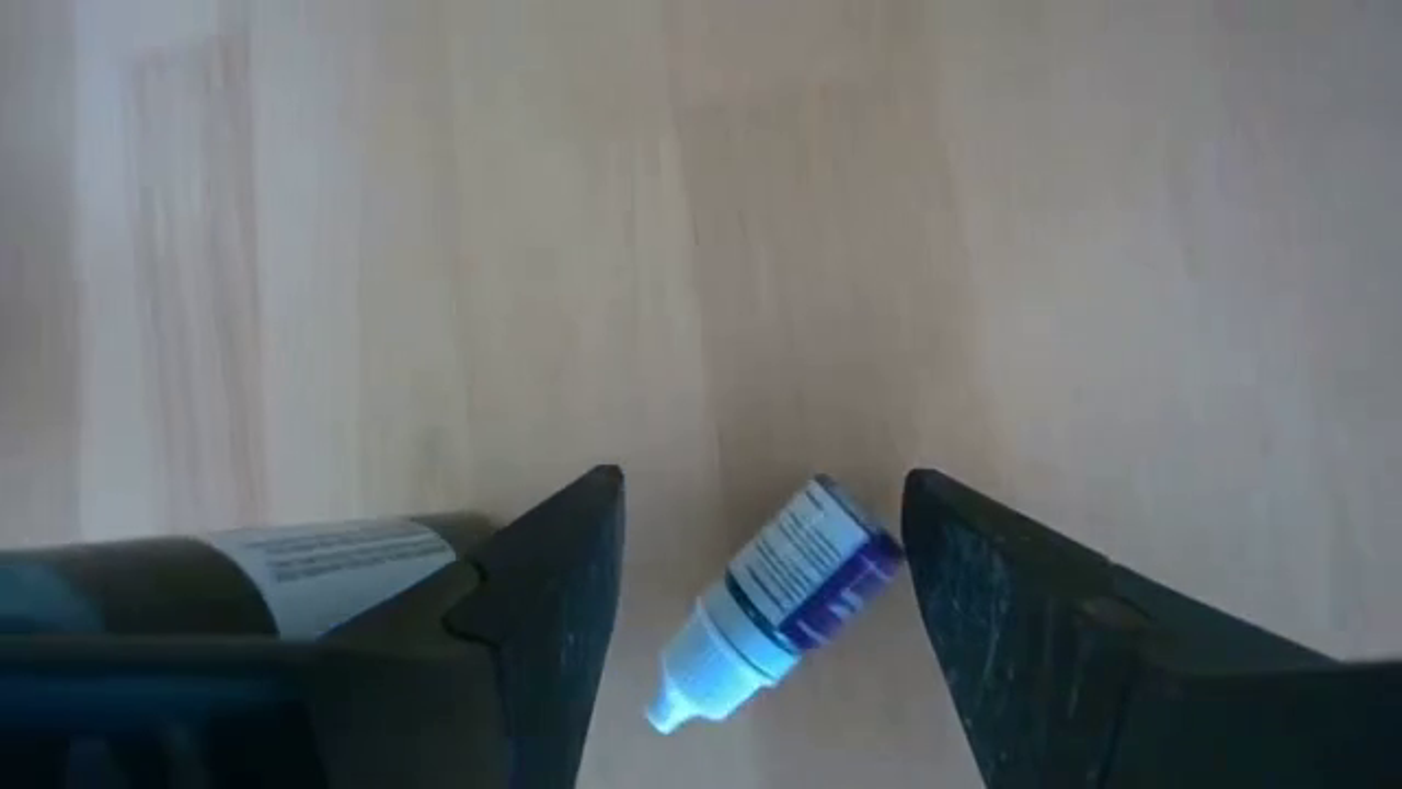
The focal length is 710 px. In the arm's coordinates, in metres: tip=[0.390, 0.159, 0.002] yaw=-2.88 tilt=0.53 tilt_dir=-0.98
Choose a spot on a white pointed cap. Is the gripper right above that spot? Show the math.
White pointed cap: at (710, 665)
Where the gripper would land: (768, 517)
Offset right in the image ≈ -0.008 m
Offset up in the image ≈ -0.021 m
Image right, in the arm's axes = (cos(yaw), sin(yaw)) = (cos(-2.88), sin(-2.88)) = (-0.966, -0.259)
Image up, in the arm's axes = (-sin(yaw), cos(yaw)) = (0.259, -0.966)
Move = offset right × image right + offset up × image up = -0.008 × (-0.966, -0.259) + (-0.021) × (0.259, -0.966) = (0.002, 0.022) m
New position = tip + move = (0.390, 0.159) + (0.002, 0.022) = (0.392, 0.181) m
Distance to move = √(0.002² + 0.022²) = 0.022 m
Lined up (within 0.02 m)? 0.022 ≥ 0.02, so no
